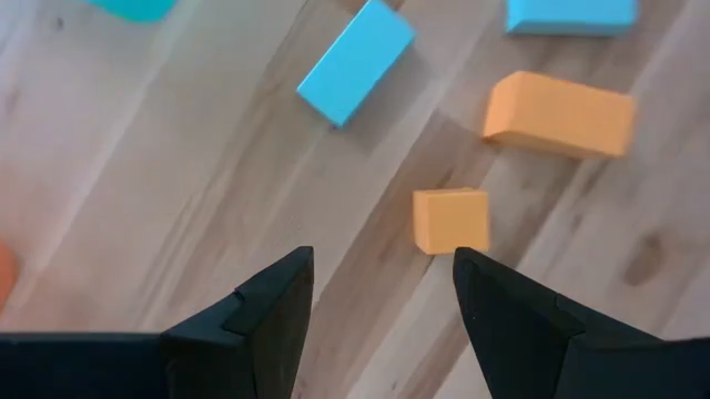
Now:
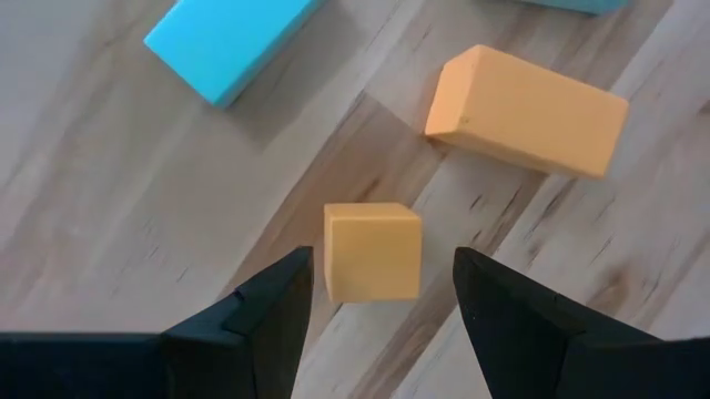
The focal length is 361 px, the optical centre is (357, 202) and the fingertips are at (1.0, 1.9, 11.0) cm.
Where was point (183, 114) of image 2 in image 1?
[316, 135]
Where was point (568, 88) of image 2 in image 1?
[587, 94]
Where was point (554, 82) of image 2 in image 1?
[576, 91]
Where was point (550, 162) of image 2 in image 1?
[579, 147]
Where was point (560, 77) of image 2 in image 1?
[582, 86]
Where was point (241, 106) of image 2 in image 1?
[352, 128]
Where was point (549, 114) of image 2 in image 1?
[575, 114]
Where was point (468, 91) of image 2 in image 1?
[514, 103]
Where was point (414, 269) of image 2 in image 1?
[483, 233]
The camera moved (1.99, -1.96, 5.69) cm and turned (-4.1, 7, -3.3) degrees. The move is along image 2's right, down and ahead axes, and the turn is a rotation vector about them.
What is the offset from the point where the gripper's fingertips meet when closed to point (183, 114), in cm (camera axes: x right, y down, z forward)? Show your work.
Match in image 1: (316, 135)
Lens distortion: small
Without the rotation = (316, 135) rotated by (4.1, -7, 3.3) degrees = (274, 102)
Shift in x = 274 - 183 = 91 px
Pixels from centre = 274 - 357 = -83 px
Depth = (focal length * move right - pixels from centre * move ahead) / shift = (361 * 1.99 - (-83) * 5.69) / 91 = (718.39 - (-472.27)) / 91 = 1190.66 / 91 = 13.1 cm
Right of the camera = (x - centre x) * depth / focal length = (183 - 357) * 13.1 / 361 = -6.3 cm
Down from the camera = (y - centre y) * depth / focal length = (114 - 202) * 13.1 / 361 = -3.2 cm
From the fingertips = (right, down, depth) - fingertips = (-6.3, -3.2, 13.1) - (1.0, 1.9, 11.0) = (-7.3, -5.1, 2.1) cm
Would closing now pinch that exact spot? no
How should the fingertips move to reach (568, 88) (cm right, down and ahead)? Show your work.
Match in image 1: (587, 94)
Lens distortion: small
Without the rotation = (587, 94) rotated by (4.1, -7, 3.3) degrees = (540, 85)
Shift in x = 540 - 568 = -28 px
Pixels from centre = 540 - 357 = 183 px
Depth = (focal length * move right - pixels from centre * move ahead) / shift = (361 * 1.99 - 183 * 5.69) / (-28) = (718.39 - 1041.27) / (-28) = -322.88 / (-28) = 11.5 cm
Right of the camera = (x - centre x) * depth / focal length = (568 - 357) * 11.5 / 361 = 6.7 cm
Down from the camera = (y - centre y) * depth / focal length = (88 - 202) * 11.5 / 361 = -3.6 cm
From the fingertips = (right, down, depth) - fingertips = (6.7, -3.6, 11.5) - (1.0, 1.9, 11.0) = (5.7, -5.5, 0.5) cm
Would closing now pinch that exact spot? no
